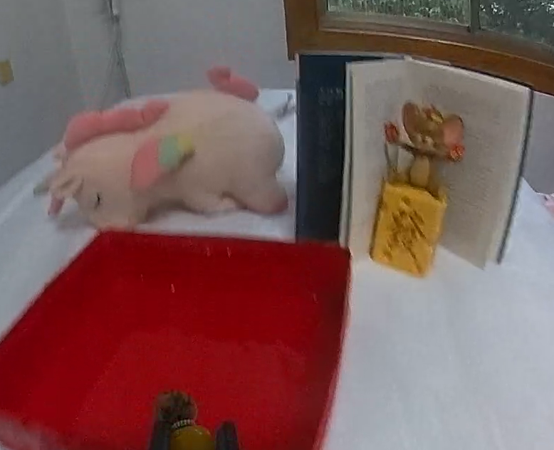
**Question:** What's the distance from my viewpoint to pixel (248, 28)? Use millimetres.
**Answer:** 1748 mm

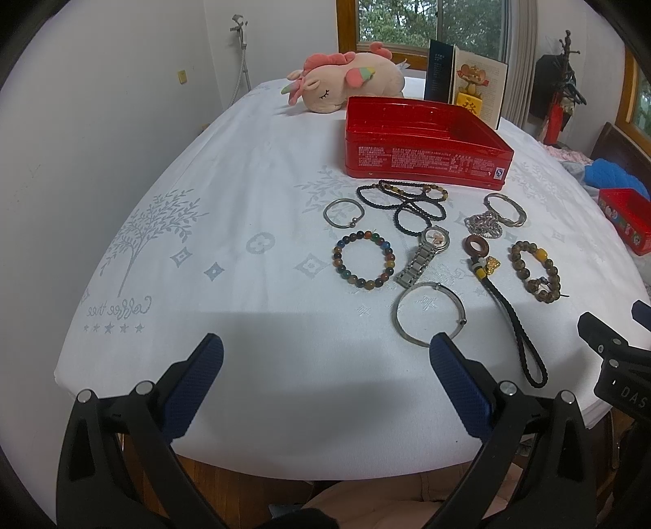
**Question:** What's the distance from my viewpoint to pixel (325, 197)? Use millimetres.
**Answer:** 303 mm

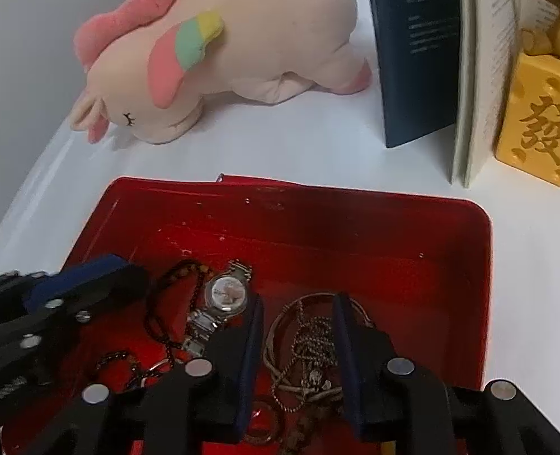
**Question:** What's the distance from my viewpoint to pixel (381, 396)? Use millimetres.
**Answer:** 73 mm

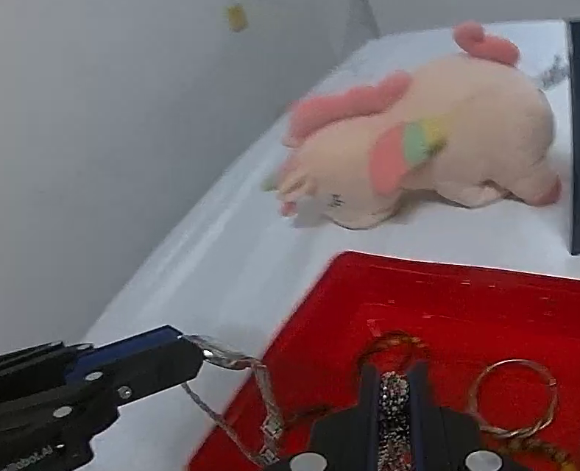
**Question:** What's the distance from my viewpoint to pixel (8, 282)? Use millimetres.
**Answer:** 1018 mm

